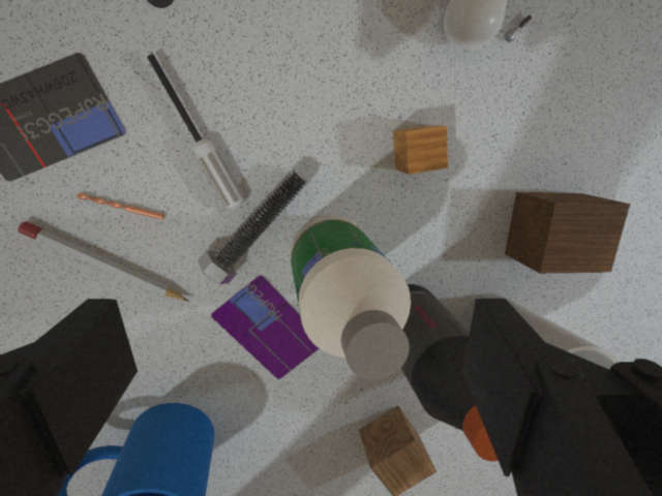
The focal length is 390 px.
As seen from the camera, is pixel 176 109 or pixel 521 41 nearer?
pixel 176 109

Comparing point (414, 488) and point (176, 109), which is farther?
point (414, 488)

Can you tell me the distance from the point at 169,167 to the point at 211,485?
0.294 m

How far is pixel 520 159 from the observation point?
31.6 cm

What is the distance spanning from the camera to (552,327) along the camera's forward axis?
277 millimetres

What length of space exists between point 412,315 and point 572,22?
0.818 feet

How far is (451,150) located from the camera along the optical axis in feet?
0.998

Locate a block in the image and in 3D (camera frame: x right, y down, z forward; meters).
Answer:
(420, 149), at (0.062, -0.069, 0.270)

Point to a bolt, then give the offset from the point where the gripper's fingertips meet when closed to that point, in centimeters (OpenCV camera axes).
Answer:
(249, 231), offset (-5.0, -3.4, 18.0)

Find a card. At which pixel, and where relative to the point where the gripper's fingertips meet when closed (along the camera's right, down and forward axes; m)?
[266, 327], offset (-0.045, 0.043, 0.223)

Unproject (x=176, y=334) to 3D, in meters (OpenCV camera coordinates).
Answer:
(-0.125, 0.070, 0.314)

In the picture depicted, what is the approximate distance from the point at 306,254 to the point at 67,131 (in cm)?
17.9

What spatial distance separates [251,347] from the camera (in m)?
0.327

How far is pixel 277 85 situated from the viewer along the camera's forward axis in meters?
0.270

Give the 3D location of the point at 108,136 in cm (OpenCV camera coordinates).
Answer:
(-15.0, -7.5, 26.2)

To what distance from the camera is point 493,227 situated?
331 mm

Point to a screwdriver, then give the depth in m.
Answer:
(204, 150), 0.262 m

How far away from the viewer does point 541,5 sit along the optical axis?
282mm

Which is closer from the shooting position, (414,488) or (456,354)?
(456,354)

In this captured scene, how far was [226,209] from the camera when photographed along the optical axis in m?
0.290

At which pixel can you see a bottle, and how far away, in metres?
(350, 297), 0.195 metres

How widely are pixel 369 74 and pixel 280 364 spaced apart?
0.243 meters
